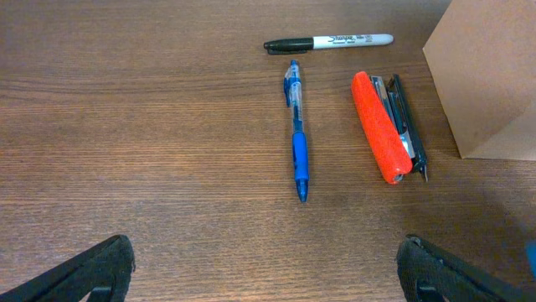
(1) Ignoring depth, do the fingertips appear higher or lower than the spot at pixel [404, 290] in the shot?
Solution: higher
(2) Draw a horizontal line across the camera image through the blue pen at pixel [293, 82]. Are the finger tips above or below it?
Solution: below
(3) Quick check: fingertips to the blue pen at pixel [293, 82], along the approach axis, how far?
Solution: around 18.4 cm
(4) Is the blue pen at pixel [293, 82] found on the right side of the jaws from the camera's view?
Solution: yep
